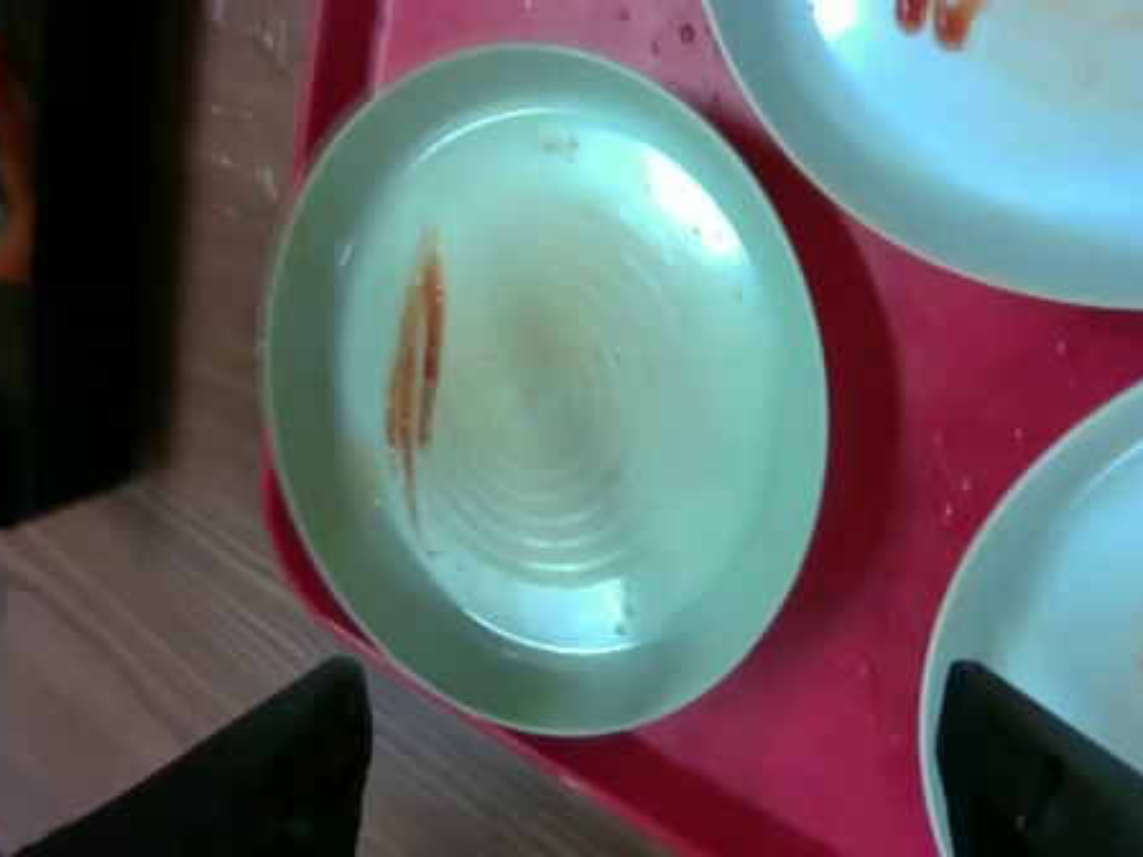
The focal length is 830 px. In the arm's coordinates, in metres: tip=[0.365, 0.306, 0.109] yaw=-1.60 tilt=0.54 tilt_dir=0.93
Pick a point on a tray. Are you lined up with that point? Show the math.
Tray: pixel (866, 452)
Spot straight below the gripper: (870, 485)
Offset right in the picture ≈ -0.001 m
Offset up in the picture ≈ 0.008 m
Picture right, in the arm's axes = (cos(yaw), sin(yaw)) = (cos(-1.60), sin(-1.60)) = (-0.029, -1.000)
Picture up, in the arm's axes = (-sin(yaw), cos(yaw)) = (1.000, -0.029)
Move = offset right × picture right + offset up × picture up = -0.001 × (-0.029, -1.000) + 0.008 × (1.000, -0.029) = (0.008, 0.001) m
Target = tip + move = (0.365, 0.306) + (0.008, 0.001) = (0.373, 0.307) m
Length of the move = √(0.008² + 0.001²) = 0.008 m
Lined up (within 0.02 m)? 0.008 < 0.02, so yes
